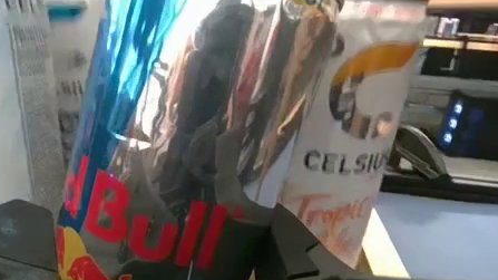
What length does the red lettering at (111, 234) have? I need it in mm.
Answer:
14 millimetres
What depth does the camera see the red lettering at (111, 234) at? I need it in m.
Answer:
0.077 metres
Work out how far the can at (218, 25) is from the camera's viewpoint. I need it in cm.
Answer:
7.1 centimetres
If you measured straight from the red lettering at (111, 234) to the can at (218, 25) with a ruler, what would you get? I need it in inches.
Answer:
1.9 inches
